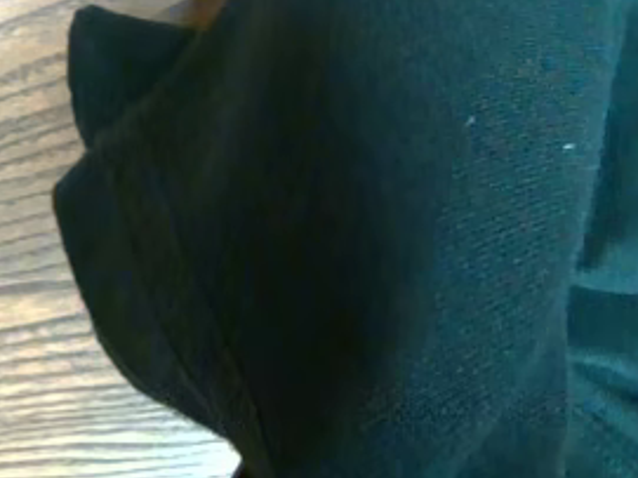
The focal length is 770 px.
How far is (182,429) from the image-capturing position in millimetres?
237

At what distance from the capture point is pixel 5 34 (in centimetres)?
19.8

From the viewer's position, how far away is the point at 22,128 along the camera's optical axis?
0.206m

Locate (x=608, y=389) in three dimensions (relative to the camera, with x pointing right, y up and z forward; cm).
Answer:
(8.7, -4.5, 23.2)

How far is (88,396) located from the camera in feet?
0.763

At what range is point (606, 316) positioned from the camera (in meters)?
0.227

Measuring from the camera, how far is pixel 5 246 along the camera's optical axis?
216mm

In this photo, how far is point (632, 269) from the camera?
221mm

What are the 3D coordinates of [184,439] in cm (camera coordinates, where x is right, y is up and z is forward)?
(-4.1, -6.1, 23.9)

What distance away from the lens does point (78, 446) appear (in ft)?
0.780

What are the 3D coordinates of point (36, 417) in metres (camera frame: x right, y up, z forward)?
(-0.086, -0.054, 0.234)

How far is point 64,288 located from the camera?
221 millimetres
